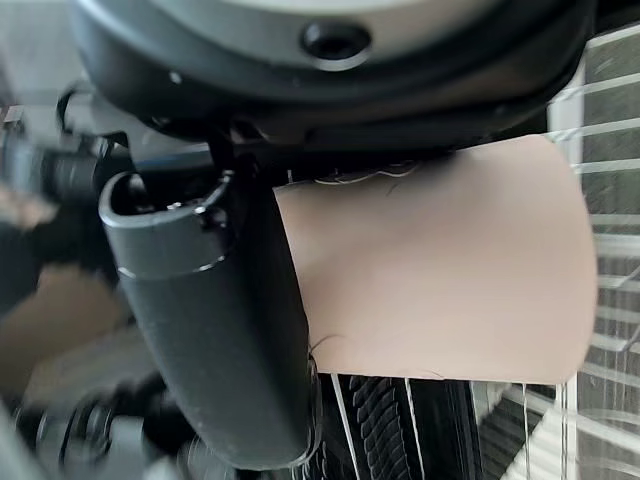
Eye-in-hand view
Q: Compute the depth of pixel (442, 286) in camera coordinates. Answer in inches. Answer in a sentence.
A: Pixel (442, 286) sits 3.4in from the camera.
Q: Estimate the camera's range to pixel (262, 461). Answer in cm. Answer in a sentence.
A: Measured from the camera, pixel (262, 461) is 8.3cm away.
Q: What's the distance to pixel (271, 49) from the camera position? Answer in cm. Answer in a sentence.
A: Pixel (271, 49) sits 4.3cm from the camera.
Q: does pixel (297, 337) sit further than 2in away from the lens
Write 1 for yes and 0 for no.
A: 1
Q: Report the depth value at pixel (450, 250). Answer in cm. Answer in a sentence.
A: Pixel (450, 250) appears at a camera distance of 8.5cm.
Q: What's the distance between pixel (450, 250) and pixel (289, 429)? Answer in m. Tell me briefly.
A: Straight-line distance, pixel (450, 250) to pixel (289, 429): 0.065m.
